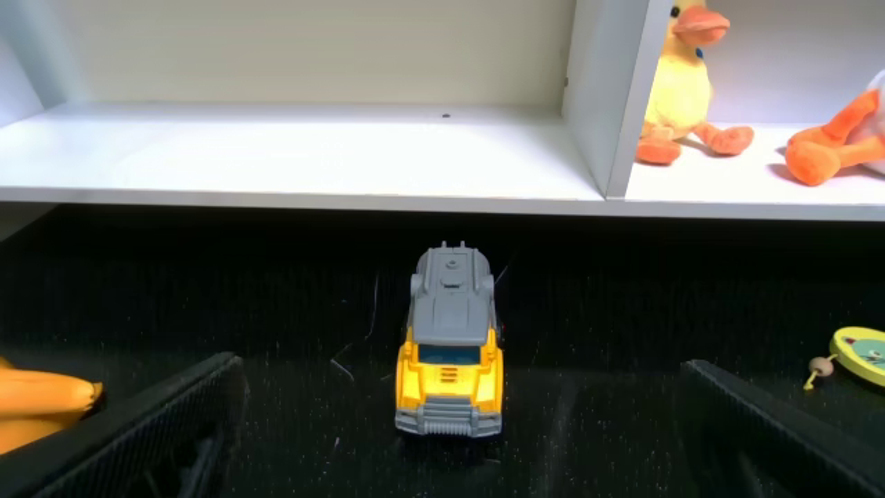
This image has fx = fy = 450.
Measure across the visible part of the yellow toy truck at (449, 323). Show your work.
Real size: about 11.0 cm
Endpoints: (449, 248), (449, 435)
Size in pixels = 435 - 248 = 187 px
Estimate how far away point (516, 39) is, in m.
0.419
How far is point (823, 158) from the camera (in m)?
0.302
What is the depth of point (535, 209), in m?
0.300
